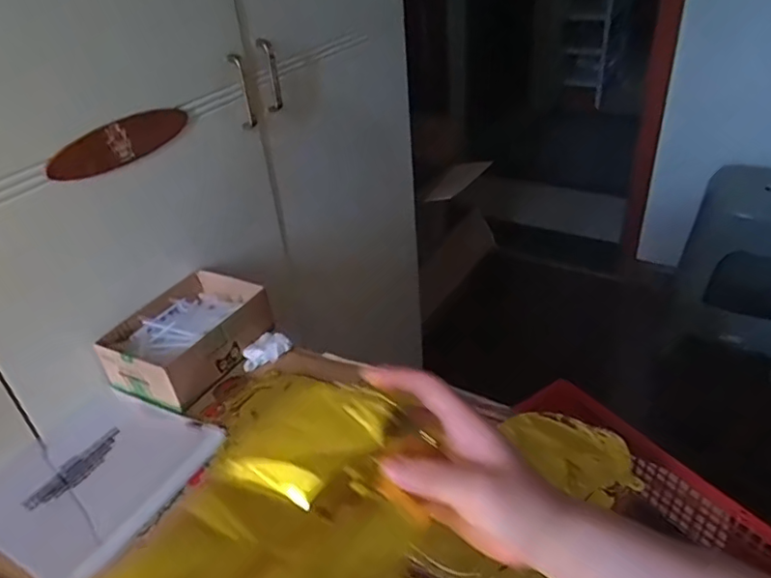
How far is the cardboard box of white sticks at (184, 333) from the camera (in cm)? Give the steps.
Endpoints: (118, 390), (262, 285)
True size ≈ 22.9 cm
Size in pixels = √((262 - 118)² + (390 - 285)²) = 178 px
Focal length ≈ 580 px
Depth = focal length × true size / size in pixels = 580 × 22.9 / 178 = 74.6 cm
